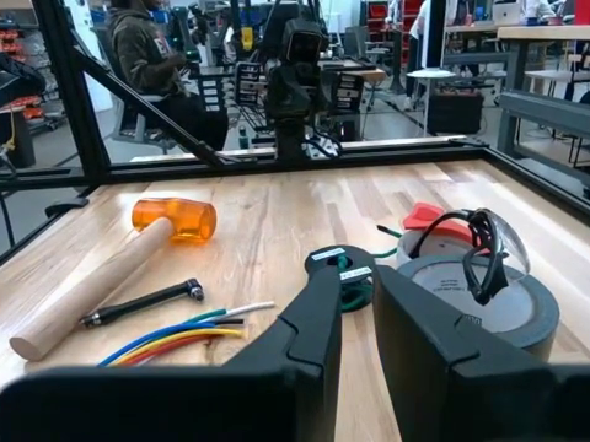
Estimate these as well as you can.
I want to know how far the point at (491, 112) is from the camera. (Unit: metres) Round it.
approximately 4.20 metres

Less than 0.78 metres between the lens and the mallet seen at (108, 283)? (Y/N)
Y

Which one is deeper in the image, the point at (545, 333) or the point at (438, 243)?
the point at (438, 243)

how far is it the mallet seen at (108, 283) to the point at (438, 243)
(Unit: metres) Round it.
approximately 0.32 metres

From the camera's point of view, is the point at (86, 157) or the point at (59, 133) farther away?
the point at (59, 133)

